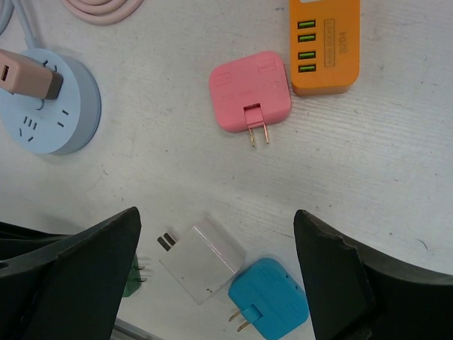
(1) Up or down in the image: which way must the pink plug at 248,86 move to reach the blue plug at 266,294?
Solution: Down
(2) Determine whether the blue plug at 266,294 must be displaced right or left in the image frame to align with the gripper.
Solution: Left
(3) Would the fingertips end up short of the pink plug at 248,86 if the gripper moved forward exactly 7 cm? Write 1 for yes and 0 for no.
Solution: 1
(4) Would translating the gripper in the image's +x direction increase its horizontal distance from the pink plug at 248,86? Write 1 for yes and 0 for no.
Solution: 0
